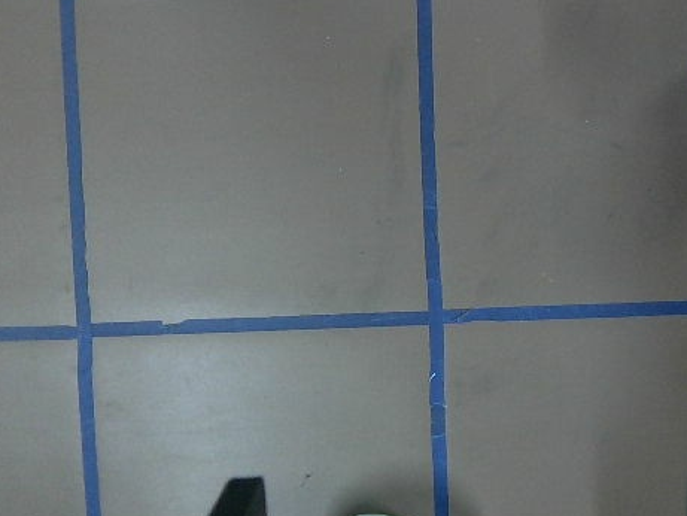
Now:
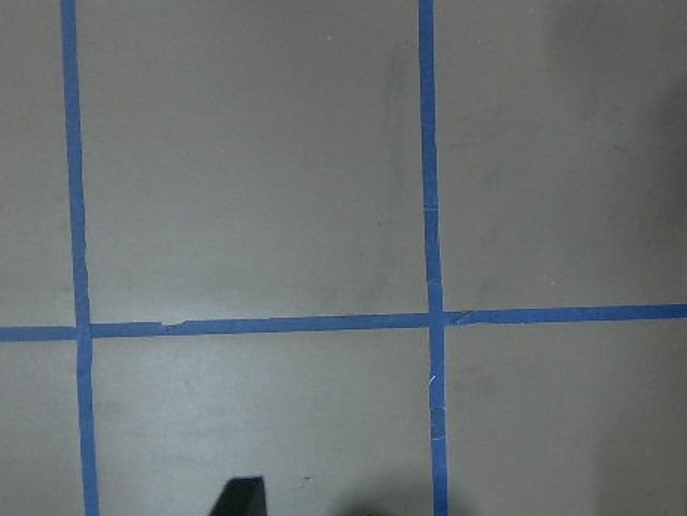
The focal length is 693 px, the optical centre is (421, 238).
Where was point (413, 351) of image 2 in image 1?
[413, 348]
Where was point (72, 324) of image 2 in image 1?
[72, 323]
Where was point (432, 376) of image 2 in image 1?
[432, 374]
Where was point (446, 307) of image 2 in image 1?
[446, 305]
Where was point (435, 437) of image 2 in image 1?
[436, 435]
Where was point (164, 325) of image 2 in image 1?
[165, 324]
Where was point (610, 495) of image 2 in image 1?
[610, 492]
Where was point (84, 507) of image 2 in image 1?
[85, 506]
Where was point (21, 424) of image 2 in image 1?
[22, 423]
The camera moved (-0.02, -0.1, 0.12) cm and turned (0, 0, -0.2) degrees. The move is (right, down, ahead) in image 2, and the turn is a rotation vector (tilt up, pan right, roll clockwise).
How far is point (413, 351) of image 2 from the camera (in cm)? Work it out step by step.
Same point in image 1: (413, 348)
Lens distortion: small
With the camera's turn undone = (413, 348) rotated by (0, 0, 0.2) degrees = (413, 348)
Shift in y = 348 - 351 = -3 px, too small to triangulate
Estimated depth ≈ 48.5 cm
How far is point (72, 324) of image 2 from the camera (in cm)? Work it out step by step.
Same point in image 1: (72, 323)
Lens distortion: small
With the camera's turn undone = (72, 323) rotated by (0, 0, 0.2) degrees = (72, 322)
Shift in y = 322 - 324 = -2 px, too small to triangulate
Estimated depth ≈ 48.3 cm
